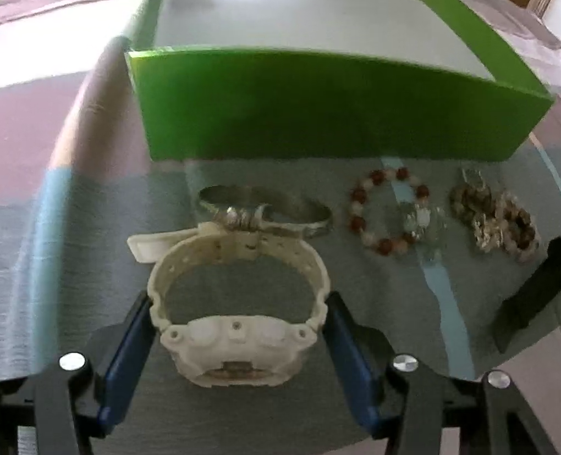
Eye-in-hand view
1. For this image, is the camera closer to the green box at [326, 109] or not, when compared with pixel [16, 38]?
Yes
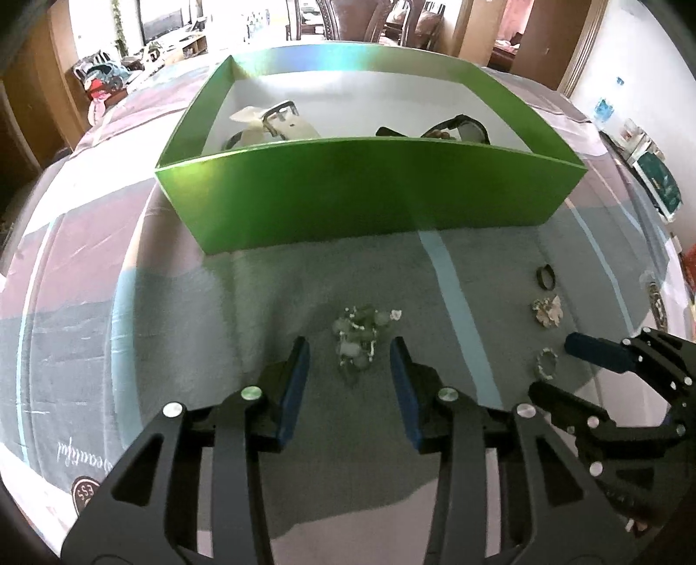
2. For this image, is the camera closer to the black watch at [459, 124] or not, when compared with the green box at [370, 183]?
No
